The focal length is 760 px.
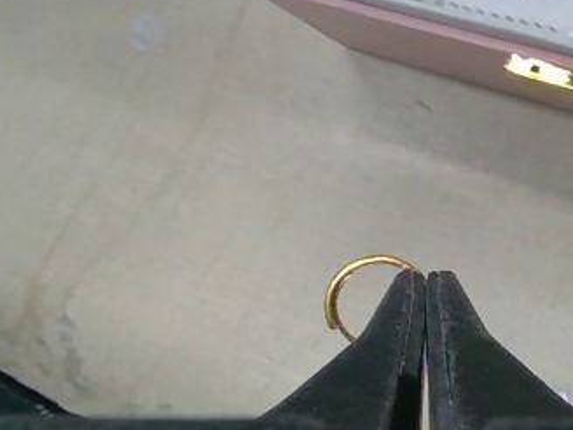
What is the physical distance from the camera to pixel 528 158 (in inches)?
10.84

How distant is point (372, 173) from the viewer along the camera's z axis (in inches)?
12.14

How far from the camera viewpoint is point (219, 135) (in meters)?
0.348

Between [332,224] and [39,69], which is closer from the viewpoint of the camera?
[332,224]

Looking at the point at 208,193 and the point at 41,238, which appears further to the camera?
the point at 41,238

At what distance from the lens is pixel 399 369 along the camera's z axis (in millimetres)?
94

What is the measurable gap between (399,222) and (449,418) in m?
0.226

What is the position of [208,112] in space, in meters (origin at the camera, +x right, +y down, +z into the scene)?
(-0.033, -0.046, 0.352)

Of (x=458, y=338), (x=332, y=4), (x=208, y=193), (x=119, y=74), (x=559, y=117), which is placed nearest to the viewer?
(x=458, y=338)

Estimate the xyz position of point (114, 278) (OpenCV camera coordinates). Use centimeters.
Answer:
(-7.7, 2.9, 37.2)

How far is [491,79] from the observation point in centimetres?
26.1

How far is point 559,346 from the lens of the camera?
0.867 ft

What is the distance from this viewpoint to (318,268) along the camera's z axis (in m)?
0.318

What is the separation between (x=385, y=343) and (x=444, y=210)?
0.636ft

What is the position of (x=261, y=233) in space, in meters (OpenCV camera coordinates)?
(-0.010, 0.008, 0.333)

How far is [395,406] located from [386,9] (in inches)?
6.44

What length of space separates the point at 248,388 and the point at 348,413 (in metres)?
0.256

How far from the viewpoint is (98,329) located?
1.231 ft

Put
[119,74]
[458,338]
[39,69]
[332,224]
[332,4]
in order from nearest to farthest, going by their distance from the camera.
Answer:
1. [458,338]
2. [332,4]
3. [332,224]
4. [119,74]
5. [39,69]

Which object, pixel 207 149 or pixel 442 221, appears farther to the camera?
pixel 207 149

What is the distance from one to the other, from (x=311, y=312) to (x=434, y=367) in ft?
0.733

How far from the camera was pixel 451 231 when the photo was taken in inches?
11.38

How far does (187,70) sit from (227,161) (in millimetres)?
49
